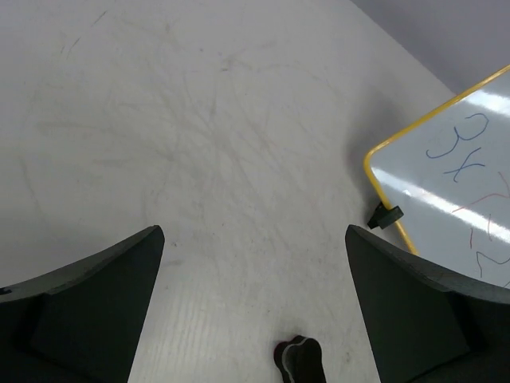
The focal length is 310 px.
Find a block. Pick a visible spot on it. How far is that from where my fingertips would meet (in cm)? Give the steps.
Where the fingertips would meet: pixel (253, 232), depth ≈ 14.9 cm
Block: pixel (301, 361), depth ≈ 26.0 cm
Ahead = object depth - fingertip depth = 26.0 - 14.9 = 11.1 cm
Right of the fingertips ≈ 3.9 cm
Down from the fingertips ≈ 12.0 cm
Straight-line distance = √(ahead² + right² + down²) = √(11.1² + 3.9² + 12.0²) = 16.8 cm
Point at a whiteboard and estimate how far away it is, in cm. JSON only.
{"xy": [453, 183], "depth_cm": 36.5}
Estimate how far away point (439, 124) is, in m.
0.357
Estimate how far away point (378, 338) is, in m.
0.113
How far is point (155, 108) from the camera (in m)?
0.267
